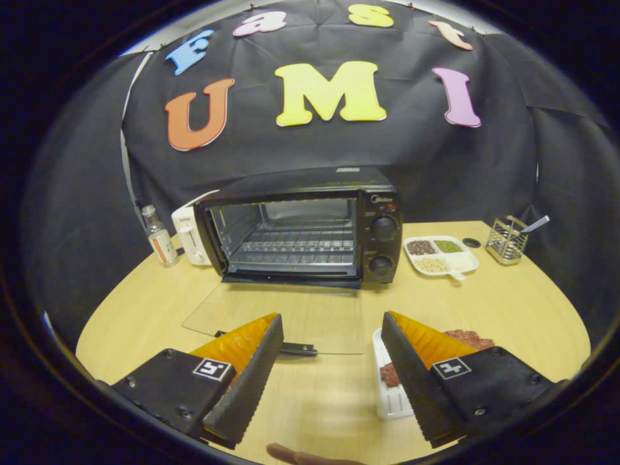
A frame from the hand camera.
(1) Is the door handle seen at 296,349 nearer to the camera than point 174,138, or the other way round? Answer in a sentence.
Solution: Depth-wise, of point 174,138 and the door handle seen at 296,349, the nearer is the door handle seen at 296,349.
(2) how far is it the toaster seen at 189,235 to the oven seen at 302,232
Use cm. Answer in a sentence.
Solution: From the toaster seen at 189,235 to the oven seen at 302,232 it is 27.3 centimeters.
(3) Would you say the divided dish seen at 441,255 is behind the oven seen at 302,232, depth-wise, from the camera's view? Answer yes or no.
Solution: no
